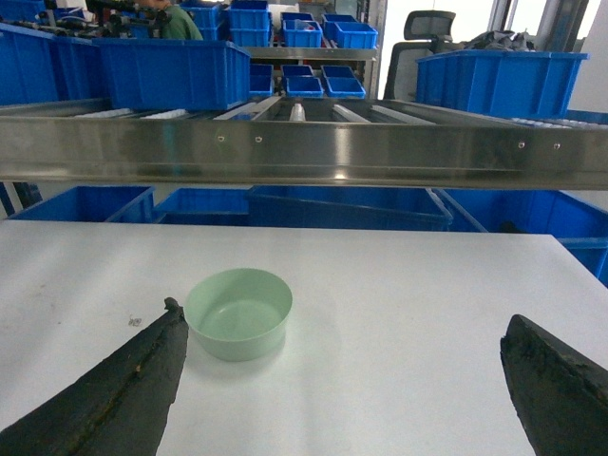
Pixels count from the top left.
fingertip plane to the green bowl	27.8 centimeters
gripper lateral delta to the green bowl	Left: 10.3 centimeters
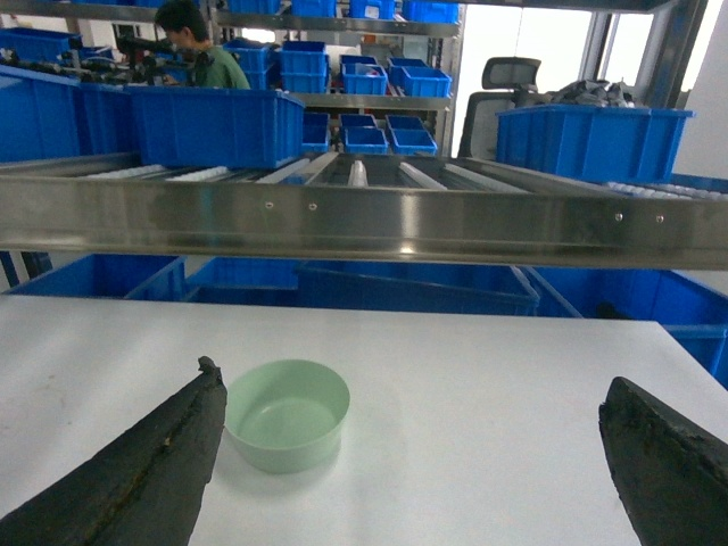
fingertip plane to the green bowl	25.3 centimeters
gripper lateral delta to the green bowl	Left: 9.9 centimeters
